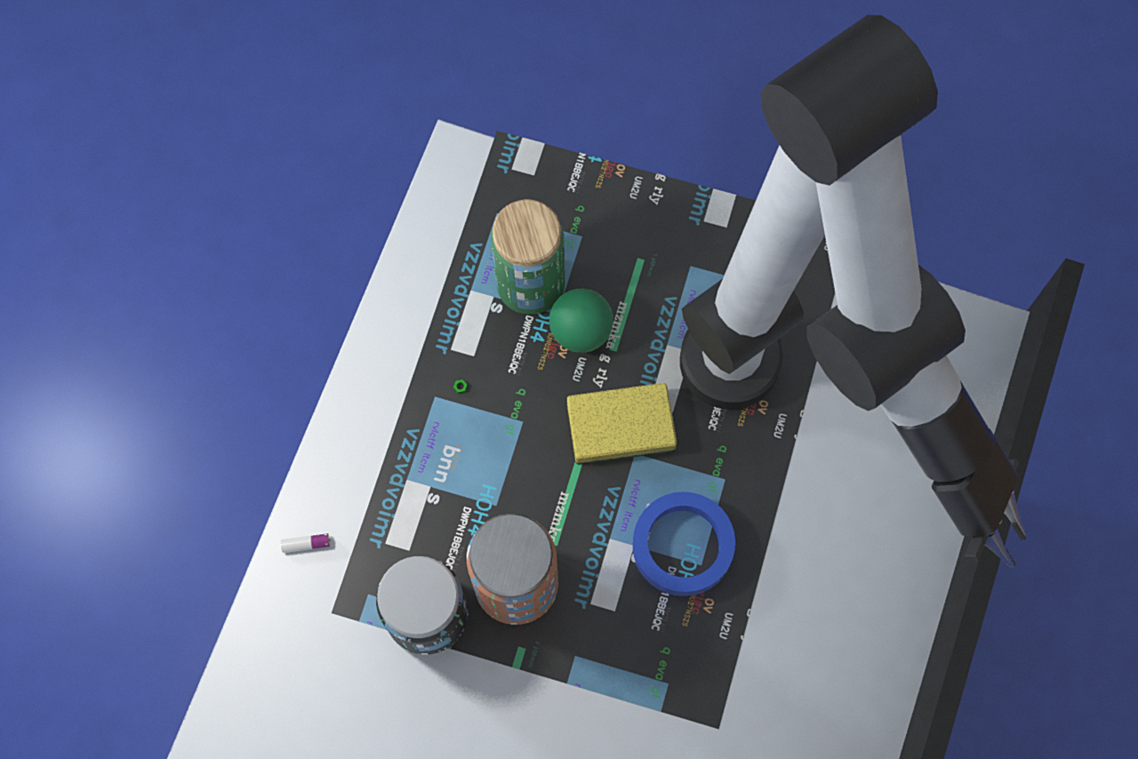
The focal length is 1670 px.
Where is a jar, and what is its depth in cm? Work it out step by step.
Location: (513, 568)
Endpoints: (469, 571), (557, 566)
Size in the image = sqrt((557 - 469)^2 + (571 - 566)^2) = 88 px
Real size ≈ 8.4 cm
Depth = focal length * real size / size in the image = 1670 * 8.4 / 88 = 159.4 cm
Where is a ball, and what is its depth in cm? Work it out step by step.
Location: (581, 320)
Endpoints: (549, 320), (613, 320)
Size in the image = 613 - 549 = 64 px
Real size ≈ 6.7 cm
Depth = focal length * real size / size in the image = 1670 * 6.7 / 64 = 174.8 cm
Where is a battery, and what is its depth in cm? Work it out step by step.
Location: (305, 543)
Endpoints: (280, 546), (330, 539)
Size in the image = sqrt((330 - 280)^2 + (546 - 539)^2) = 50 px
Real size ≈ 5.2 cm
Depth = focal length * real size / size in the image = 1670 * 5.2 / 50 = 173.7 cm
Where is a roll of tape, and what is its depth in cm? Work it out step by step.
Location: (701, 509)
Endpoints: (663, 590), (703, 496)
Size in the image = sqrt((703 - 663)^2 + (590 - 496)^2) = 102 px
Real size ≈ 10.8 cm
Depth = focal length * real size / size in the image = 1670 * 10.8 / 102 = 176.8 cm
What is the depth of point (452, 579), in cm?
163.6
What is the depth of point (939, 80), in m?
2.755
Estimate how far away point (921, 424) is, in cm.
131.0
